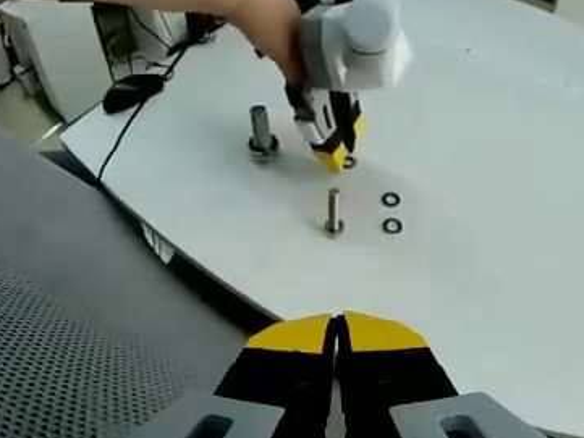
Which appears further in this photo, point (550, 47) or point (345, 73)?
point (550, 47)

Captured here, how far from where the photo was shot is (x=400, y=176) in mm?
363

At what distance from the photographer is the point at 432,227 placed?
320 millimetres

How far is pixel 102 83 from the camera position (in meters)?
1.829

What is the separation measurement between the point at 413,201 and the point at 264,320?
7.53 inches

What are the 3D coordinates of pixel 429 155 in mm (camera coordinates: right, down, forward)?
(163, -72, 377)

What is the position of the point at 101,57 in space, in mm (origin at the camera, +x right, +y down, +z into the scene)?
(-1223, -944, 1712)

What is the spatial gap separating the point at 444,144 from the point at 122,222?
15.64 inches

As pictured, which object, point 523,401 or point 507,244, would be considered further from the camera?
point 507,244

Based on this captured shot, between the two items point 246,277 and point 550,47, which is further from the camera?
point 550,47

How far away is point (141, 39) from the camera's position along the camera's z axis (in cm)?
202.3

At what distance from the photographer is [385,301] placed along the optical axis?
281mm

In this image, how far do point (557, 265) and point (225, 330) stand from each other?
326mm

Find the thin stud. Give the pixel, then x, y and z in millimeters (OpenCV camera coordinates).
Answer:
(334, 217), at (39, -1, 316)

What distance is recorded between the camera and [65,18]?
54.90 inches

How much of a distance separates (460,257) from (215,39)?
24.00 inches

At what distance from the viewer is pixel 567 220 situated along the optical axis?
11.78 inches

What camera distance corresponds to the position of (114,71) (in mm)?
1915
